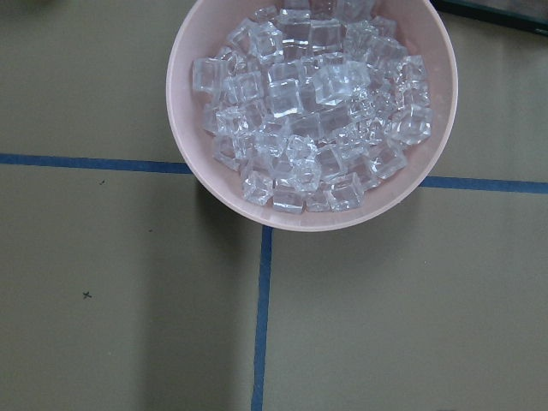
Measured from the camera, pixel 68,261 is 377 millimetres away.
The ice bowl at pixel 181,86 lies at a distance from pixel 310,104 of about 98 millimetres.
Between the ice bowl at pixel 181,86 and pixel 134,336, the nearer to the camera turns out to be the ice bowl at pixel 181,86.
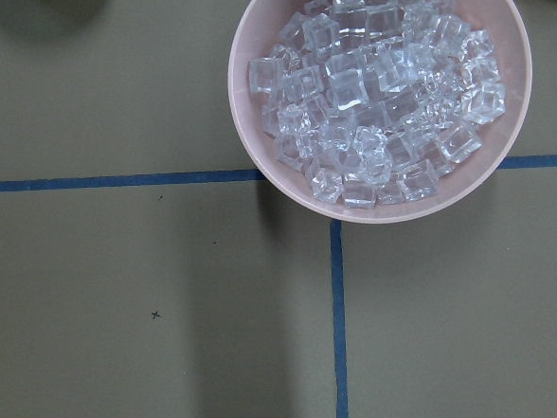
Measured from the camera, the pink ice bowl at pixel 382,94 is 324 millimetres away.
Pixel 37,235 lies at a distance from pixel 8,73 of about 161 millimetres.
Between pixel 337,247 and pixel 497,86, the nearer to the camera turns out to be pixel 497,86.
